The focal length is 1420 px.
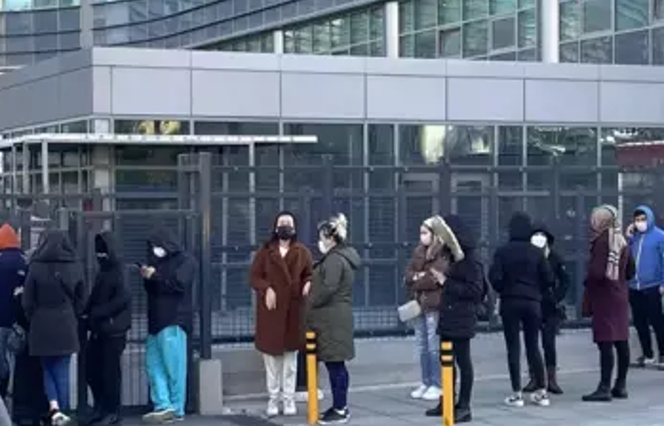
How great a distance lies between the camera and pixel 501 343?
15879 millimetres

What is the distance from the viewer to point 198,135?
21.0 m

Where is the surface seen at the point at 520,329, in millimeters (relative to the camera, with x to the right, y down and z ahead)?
(1730, 1075, 13105)

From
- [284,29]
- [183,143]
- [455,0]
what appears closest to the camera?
[183,143]

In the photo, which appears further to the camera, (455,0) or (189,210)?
(455,0)

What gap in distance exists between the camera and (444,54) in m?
36.7

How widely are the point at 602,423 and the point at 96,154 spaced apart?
10363mm

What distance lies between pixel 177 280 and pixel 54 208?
1289 mm

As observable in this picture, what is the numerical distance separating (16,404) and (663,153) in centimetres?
1231

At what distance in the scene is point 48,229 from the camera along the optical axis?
1195 cm

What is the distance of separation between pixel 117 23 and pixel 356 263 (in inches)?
1845

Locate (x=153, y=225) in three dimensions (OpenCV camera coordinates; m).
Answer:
(-1.59, 0.11, 12.61)

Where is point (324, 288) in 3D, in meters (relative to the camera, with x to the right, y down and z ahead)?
(-0.07, 0.64, 12.19)

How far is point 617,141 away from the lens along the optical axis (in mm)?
25541

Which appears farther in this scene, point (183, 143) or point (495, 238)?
point (183, 143)

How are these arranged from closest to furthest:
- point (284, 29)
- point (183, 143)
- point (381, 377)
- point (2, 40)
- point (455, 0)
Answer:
point (381, 377) → point (183, 143) → point (455, 0) → point (284, 29) → point (2, 40)

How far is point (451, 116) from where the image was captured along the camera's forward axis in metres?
23.8

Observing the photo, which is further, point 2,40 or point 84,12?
point 2,40

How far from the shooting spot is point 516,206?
16.6 m

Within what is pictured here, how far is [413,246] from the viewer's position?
15.7m

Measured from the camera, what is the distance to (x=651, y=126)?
25722 millimetres

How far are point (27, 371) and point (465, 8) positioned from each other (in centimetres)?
2541

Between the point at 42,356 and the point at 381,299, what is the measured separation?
5.07 m
